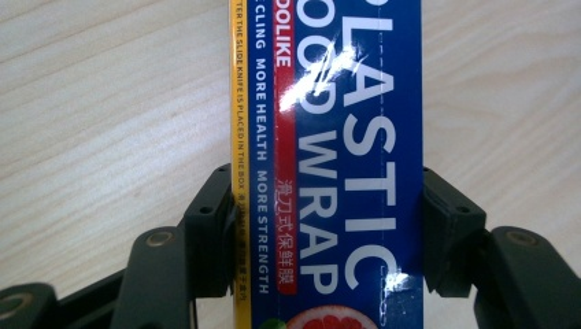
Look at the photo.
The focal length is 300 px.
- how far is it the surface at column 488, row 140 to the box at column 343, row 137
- 11.3 centimetres
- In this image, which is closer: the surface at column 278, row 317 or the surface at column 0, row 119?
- The surface at column 278, row 317, I think.
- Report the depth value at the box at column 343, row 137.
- I'd say 7.8 centimetres.
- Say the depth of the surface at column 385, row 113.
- Estimated at 7.8 centimetres.
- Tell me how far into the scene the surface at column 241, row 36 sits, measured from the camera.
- Estimated at 7.6 centimetres.
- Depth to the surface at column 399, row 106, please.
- About 7.8 centimetres from the camera.
